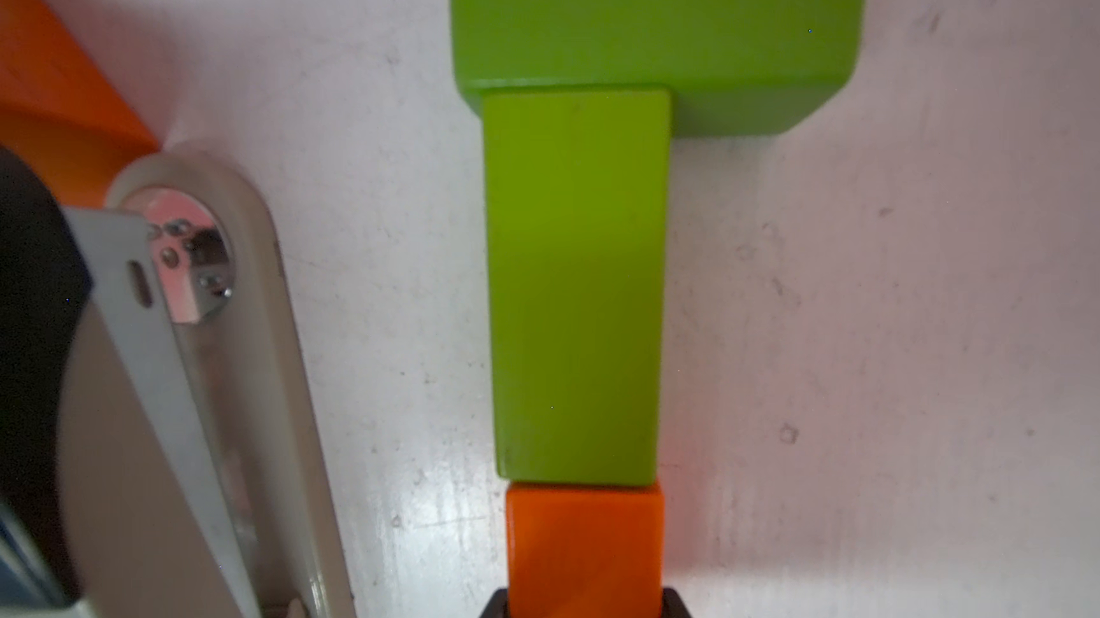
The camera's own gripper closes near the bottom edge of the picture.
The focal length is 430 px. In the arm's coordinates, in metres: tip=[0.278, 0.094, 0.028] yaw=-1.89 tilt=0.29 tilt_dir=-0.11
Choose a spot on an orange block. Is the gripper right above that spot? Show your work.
Orange block: pixel (585, 536)
Going straight down, the gripper lands at: (595, 612)
Error right in the image ≈ -0.002 m
Error up in the image ≈ 0.024 m
Image right, in the arm's axes = (cos(yaw), sin(yaw)) = (cos(-1.89), sin(-1.89)) = (-0.314, -0.949)
Image up, in the arm's axes = (-sin(yaw), cos(yaw)) = (0.949, -0.314)
Move = error right × image right + error up × image up = -0.002 × (-0.314, -0.949) + 0.024 × (0.949, -0.314) = (0.023, -0.006) m
Goal = tip + move = (0.278, 0.094) + (0.023, -0.006) = (0.301, 0.088) m
Distance to move = √(0.023² + (-0.006)²) = 0.024 m
Lined up (within 0.02 m)? 0.024 ≥ 0.02, so no
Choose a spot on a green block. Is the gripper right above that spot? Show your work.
Green block: pixel (575, 285)
Going straight down, the gripper lands at: (595, 612)
Error right in the image ≈ -0.003 m
Error up in the image ≈ 0.066 m
Image right, in the arm's axes = (cos(yaw), sin(yaw)) = (cos(-1.89), sin(-1.89)) = (-0.314, -0.949)
Image up, in the arm's axes = (-sin(yaw), cos(yaw)) = (0.949, -0.314)
Move = error right × image right + error up × image up = -0.003 × (-0.314, -0.949) + 0.066 × (0.949, -0.314) = (0.064, -0.018) m
Goal = tip + move = (0.278, 0.094) + (0.064, -0.018) = (0.342, 0.076) m
Distance to move = √(0.064² + (-0.018)²) = 0.066 m
Lined up (within 0.02 m)? 0.066 ≥ 0.02, so no
